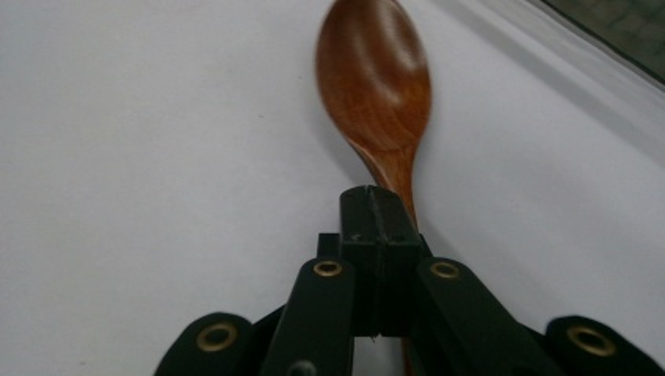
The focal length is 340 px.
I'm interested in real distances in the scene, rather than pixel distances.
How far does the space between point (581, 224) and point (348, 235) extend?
3.41 inches

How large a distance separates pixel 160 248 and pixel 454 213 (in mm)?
98

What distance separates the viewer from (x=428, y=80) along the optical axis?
11.6 centimetres

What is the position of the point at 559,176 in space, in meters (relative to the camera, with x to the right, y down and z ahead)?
(0.079, -0.004, 0.118)

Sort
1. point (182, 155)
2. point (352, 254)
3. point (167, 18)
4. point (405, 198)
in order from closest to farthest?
1. point (352, 254)
2. point (405, 198)
3. point (182, 155)
4. point (167, 18)

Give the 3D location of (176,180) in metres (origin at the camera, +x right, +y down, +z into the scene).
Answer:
(-0.055, -0.002, 0.120)

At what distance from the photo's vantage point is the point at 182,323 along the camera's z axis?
0.104 metres

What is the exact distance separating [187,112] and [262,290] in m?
0.073

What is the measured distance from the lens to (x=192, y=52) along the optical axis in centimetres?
13.9

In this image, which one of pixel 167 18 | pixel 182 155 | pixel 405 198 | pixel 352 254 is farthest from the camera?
pixel 167 18

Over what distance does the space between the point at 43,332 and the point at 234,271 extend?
2.37 inches

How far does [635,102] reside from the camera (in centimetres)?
12.7

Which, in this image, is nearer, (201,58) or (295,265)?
(295,265)

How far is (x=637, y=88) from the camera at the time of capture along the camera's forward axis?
5.08 inches

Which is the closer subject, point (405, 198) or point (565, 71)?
point (405, 198)

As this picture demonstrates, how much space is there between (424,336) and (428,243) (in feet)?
0.156

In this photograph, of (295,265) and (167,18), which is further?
(167,18)

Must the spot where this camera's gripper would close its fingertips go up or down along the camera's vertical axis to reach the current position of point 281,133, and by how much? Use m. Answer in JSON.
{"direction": "up", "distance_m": 0.026}

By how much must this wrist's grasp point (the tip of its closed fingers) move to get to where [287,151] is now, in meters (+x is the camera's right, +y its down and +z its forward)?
(-0.025, -0.020, 0.011)

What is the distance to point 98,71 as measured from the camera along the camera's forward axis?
0.136 metres

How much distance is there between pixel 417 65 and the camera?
0.348 feet

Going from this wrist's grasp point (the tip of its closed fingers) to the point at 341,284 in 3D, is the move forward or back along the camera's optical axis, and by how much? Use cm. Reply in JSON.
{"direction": "back", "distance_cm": 4.7}

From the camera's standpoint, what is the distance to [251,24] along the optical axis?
0.143 metres

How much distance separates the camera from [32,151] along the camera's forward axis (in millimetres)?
125

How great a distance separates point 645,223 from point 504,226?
46mm

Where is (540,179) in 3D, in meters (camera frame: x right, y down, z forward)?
(0.072, -0.003, 0.118)

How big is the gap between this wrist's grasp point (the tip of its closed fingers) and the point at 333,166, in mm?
18
